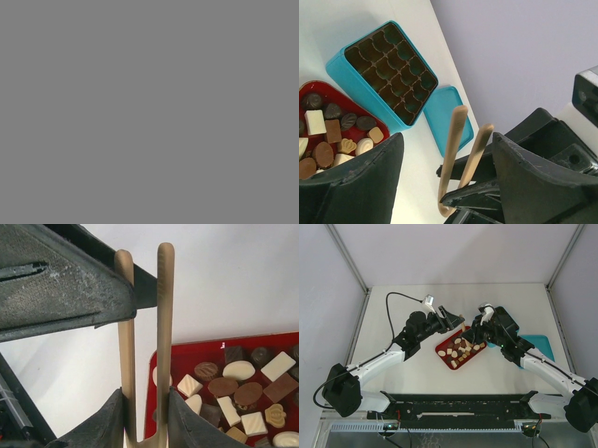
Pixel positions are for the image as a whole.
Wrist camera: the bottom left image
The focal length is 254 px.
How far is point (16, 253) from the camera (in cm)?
9.2
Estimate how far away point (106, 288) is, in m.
0.09
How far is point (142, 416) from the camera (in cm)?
38.5
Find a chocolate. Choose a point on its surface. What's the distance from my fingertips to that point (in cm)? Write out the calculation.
Where the fingertips would meet: at (146, 394), depth ≈ 14.9 cm
Chocolate: at (244, 394), depth ≈ 31.8 cm
Forward = object depth - fingertip depth = 31.8 - 14.9 = 16.9 cm
Right of the fingertips ≈ 12.1 cm
Down from the fingertips ≈ 2.0 cm
Total distance = √(forward² + right² + down²) = √(16.9² + 12.1² + 2.0²) = 20.9 cm
